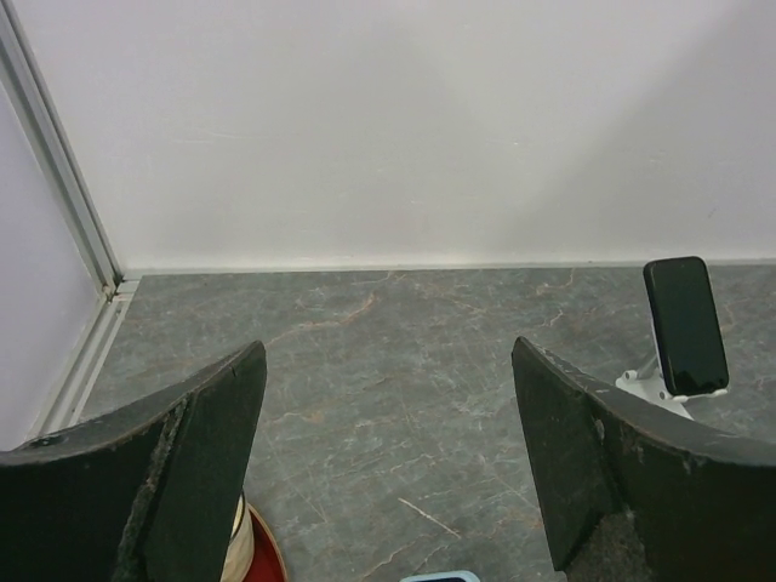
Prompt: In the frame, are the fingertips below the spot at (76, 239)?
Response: Yes.

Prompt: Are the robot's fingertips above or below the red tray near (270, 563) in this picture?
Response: The robot's fingertips appear above the red tray near (270, 563) in the picture.

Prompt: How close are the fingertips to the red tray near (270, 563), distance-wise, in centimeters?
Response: From the end effector fingertips to the red tray near (270, 563) it is 35.5 cm.

